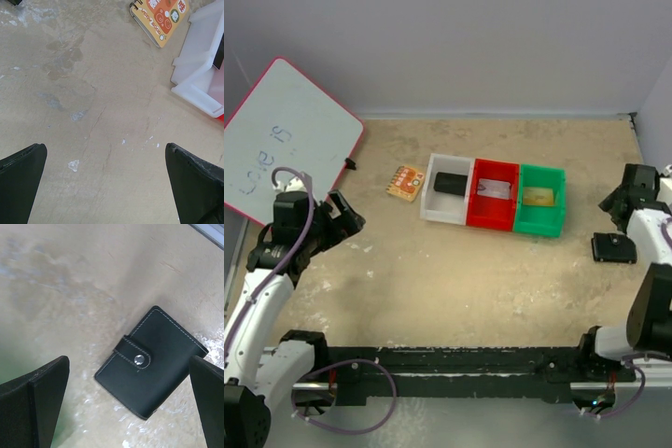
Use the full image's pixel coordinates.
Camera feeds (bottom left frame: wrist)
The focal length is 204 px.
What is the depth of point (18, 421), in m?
0.083
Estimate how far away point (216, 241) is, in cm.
20.8
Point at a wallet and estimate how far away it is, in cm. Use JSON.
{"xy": [148, 371], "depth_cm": 21.2}
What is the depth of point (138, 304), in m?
0.221
